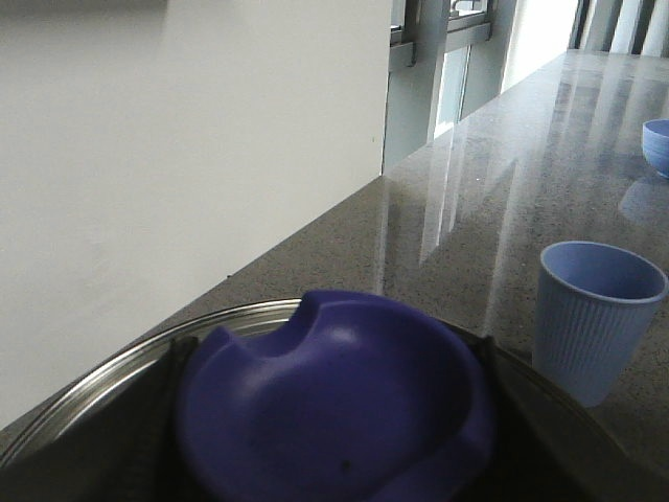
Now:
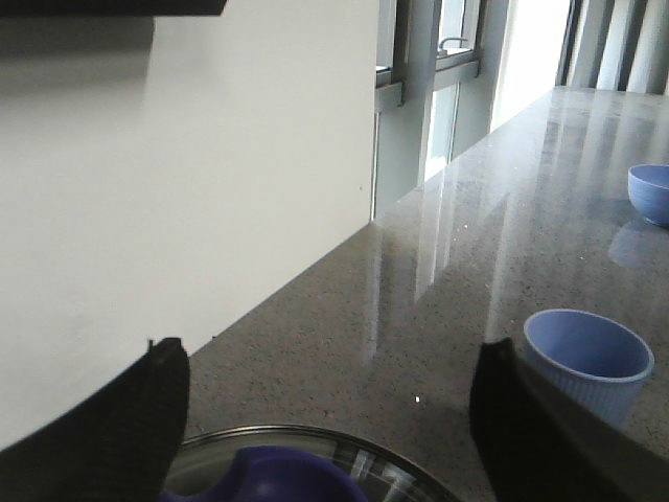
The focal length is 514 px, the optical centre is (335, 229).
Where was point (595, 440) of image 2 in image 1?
on the gripper
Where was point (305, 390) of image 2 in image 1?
hidden
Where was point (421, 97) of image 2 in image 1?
[432, 58]
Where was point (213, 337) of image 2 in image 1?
[228, 276]
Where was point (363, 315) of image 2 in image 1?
[375, 258]
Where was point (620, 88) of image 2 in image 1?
[634, 52]
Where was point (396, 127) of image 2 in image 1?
[406, 88]
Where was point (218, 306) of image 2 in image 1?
[233, 247]
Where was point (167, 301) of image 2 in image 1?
[184, 236]
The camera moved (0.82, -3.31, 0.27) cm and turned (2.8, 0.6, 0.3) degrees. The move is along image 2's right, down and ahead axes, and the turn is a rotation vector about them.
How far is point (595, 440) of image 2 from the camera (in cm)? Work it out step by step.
Match in image 1: it moves with the camera, so can't triangulate
Depth by eye ~ 7.5 cm
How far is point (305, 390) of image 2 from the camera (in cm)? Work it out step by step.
Match in image 1: hidden, so can't triangulate
Depth by eye ~ 44.3 cm
